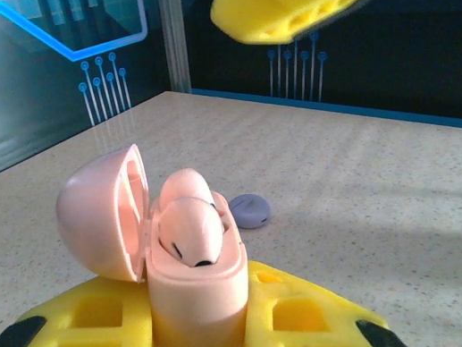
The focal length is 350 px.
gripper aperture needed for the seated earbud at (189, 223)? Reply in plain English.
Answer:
Close to 1.3 centimeters.
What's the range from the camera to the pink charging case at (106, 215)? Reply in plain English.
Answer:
The camera is 6.0 centimeters from the pink charging case at (106, 215).
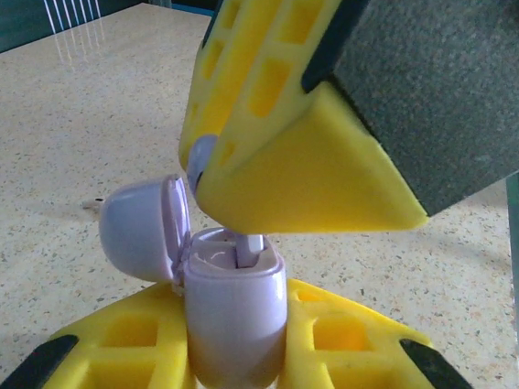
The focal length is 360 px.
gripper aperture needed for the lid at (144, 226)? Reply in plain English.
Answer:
Close to 1.8 centimeters.
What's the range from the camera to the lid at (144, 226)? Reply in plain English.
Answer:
The camera is 6.3 centimeters from the lid at (144, 226).
